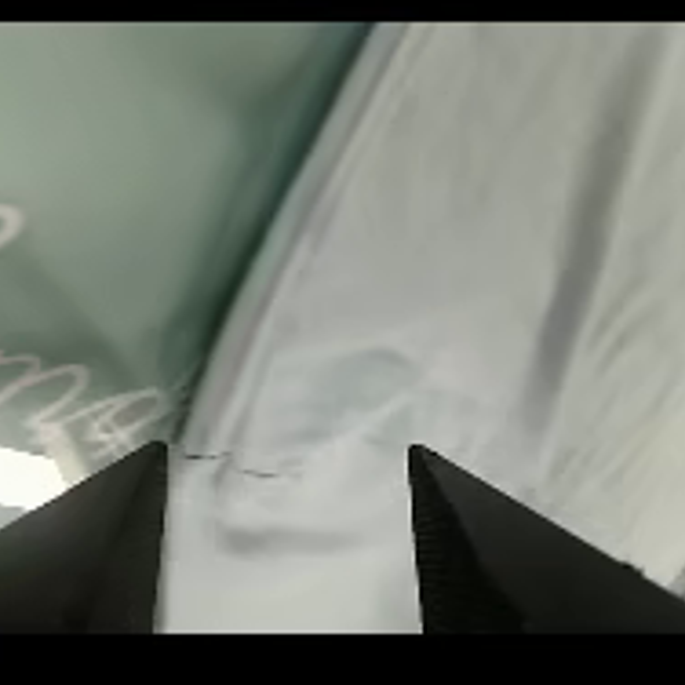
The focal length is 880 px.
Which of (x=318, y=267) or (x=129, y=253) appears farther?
(x=318, y=267)

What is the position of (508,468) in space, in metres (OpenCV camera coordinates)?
(0.063, 0.048, 0.335)

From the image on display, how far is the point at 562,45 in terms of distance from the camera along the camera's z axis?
0.211 m

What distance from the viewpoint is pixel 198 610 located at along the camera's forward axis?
244 millimetres

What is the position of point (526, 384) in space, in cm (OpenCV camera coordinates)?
(6.3, 1.4, 30.4)

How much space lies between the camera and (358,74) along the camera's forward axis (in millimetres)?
170

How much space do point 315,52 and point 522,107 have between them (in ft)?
0.237

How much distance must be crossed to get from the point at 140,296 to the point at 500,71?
0.322ft

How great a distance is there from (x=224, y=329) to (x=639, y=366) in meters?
0.233

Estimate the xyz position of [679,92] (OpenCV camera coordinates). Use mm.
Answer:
(99, -73, 262)

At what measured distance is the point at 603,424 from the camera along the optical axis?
0.376 metres

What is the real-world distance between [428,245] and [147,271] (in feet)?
0.269

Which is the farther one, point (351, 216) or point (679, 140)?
point (679, 140)

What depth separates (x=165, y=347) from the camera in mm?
177

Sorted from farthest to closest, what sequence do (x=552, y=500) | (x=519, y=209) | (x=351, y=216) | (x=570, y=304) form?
(x=552, y=500) > (x=570, y=304) > (x=519, y=209) > (x=351, y=216)

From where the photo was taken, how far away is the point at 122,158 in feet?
0.473

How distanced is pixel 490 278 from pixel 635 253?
8.1cm

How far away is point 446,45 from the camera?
184 millimetres

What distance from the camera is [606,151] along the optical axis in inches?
9.94

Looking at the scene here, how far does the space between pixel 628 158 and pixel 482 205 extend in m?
0.066

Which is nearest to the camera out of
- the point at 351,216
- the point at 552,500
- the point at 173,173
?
the point at 173,173

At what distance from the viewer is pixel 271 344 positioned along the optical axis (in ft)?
0.654

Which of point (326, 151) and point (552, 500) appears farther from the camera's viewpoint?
point (552, 500)
